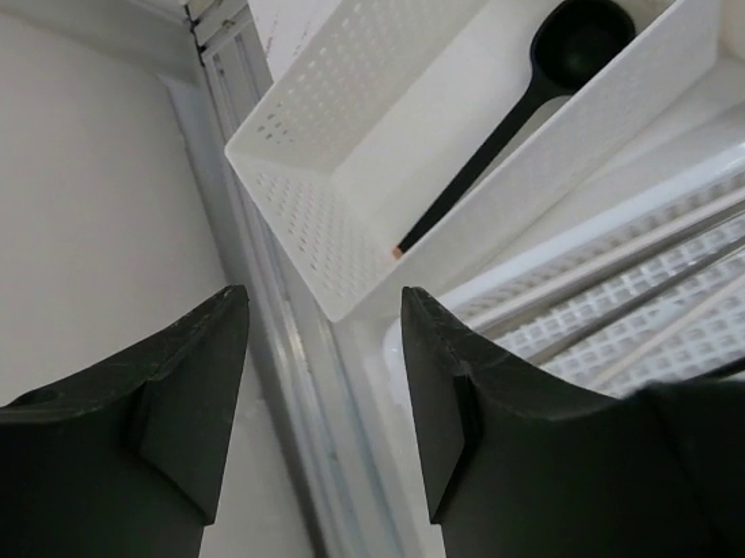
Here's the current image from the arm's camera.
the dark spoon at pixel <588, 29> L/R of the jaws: Right.
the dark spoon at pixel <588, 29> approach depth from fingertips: 16.4 cm.
